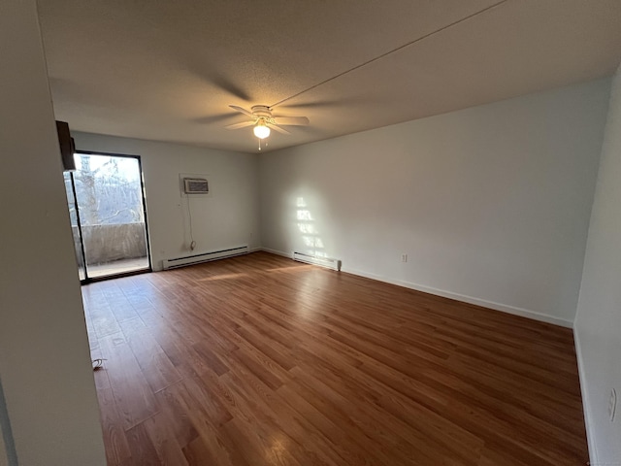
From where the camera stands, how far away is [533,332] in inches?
97.1

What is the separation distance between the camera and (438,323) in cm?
266

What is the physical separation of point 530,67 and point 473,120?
2.95 feet

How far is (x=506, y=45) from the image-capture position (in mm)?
1685

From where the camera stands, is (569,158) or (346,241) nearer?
(569,158)

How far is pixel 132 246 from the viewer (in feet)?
15.7

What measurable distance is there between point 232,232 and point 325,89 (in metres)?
4.14

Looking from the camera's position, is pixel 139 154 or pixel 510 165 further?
pixel 139 154

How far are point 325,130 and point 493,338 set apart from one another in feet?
11.0

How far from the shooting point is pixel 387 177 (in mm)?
3729

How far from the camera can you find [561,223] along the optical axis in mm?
2471

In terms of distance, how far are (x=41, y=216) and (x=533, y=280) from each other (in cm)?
367

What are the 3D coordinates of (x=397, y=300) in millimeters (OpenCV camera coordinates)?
(1141, 886, 3266)

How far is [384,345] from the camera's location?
2316mm

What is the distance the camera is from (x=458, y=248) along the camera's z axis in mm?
3162

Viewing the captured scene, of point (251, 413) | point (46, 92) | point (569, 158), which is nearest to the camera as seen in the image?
point (46, 92)

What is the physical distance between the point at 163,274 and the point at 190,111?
118 inches

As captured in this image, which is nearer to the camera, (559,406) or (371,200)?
(559,406)

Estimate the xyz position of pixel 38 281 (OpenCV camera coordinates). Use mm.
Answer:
(-499, 88, 456)

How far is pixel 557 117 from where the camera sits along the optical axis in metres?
2.41

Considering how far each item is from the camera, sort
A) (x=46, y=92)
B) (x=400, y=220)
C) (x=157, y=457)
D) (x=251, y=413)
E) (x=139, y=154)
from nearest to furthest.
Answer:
(x=46, y=92)
(x=157, y=457)
(x=251, y=413)
(x=400, y=220)
(x=139, y=154)

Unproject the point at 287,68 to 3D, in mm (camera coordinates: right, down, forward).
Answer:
(-180, -1296, 1959)

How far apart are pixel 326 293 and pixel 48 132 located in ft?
10.8
